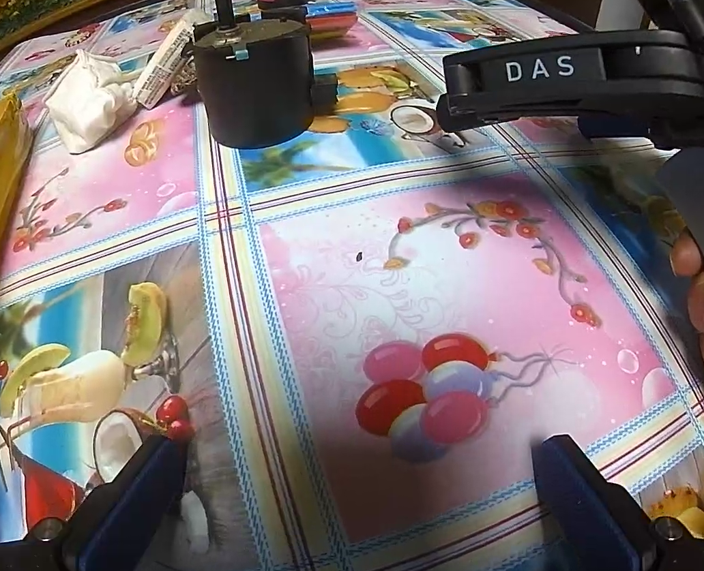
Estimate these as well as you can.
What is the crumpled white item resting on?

The patterned tablecloth

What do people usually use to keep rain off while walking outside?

An umbrella

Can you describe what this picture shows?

A gripper's dark jaws reach over a table with a colorful tablecloth printed with balloons, flowers and fruit, with a black cylindrical object, a crumpled white item and a black arm nearby.

Give me the range from the camera to the black cylinder @ x=254, y=88.

0.173 metres

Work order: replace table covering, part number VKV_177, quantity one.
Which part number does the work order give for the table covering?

The work order gives part number VKV_177.

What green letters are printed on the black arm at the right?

The letters on the black arm are white, not green, and they read DAS.

